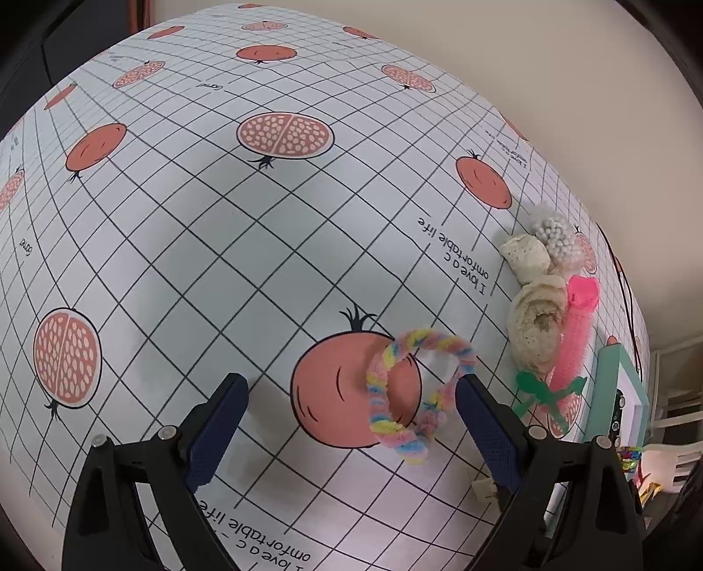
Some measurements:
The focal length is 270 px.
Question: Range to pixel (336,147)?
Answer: 6.8 inches

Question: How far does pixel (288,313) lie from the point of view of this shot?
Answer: 5.1 inches

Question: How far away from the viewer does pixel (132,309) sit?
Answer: 4.1 inches

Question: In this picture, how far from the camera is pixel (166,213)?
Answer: 4.9 inches

